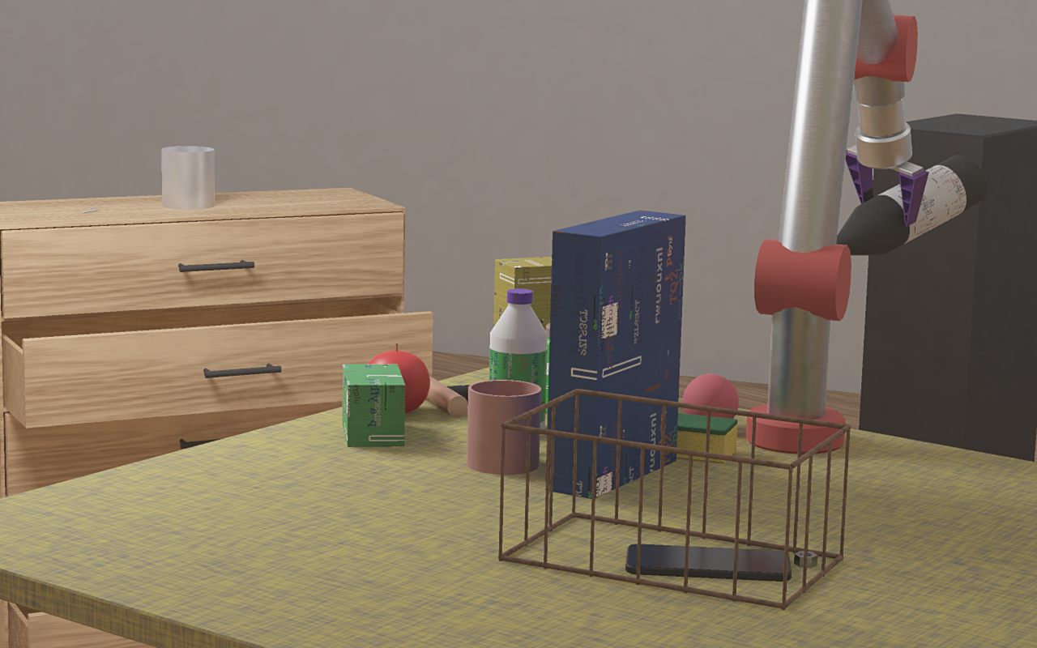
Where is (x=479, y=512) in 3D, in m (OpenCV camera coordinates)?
(-0.040, 0.192, 2.230)

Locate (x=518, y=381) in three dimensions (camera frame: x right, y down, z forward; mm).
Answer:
(0, 64, 2429)

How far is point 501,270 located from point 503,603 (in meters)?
0.881

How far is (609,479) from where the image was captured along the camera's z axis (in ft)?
7.587

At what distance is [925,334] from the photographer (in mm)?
3988

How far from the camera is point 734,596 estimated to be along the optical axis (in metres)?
1.968

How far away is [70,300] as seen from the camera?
353.9 cm

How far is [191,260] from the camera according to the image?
3616 millimetres

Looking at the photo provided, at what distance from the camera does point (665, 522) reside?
7.256 ft

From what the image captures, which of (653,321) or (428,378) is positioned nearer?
(653,321)

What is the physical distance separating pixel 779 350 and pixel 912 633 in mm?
649

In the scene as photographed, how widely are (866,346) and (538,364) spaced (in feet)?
5.444

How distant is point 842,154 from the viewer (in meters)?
2.495

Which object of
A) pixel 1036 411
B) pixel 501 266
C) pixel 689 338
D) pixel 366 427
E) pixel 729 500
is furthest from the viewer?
pixel 689 338

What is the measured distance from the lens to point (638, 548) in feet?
6.570

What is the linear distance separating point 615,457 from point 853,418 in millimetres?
3310

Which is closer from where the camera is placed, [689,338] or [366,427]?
[366,427]

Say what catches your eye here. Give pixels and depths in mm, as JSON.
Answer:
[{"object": "mug", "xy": [487, 422], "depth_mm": 2367}, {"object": "nut", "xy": [810, 560], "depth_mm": 2071}]
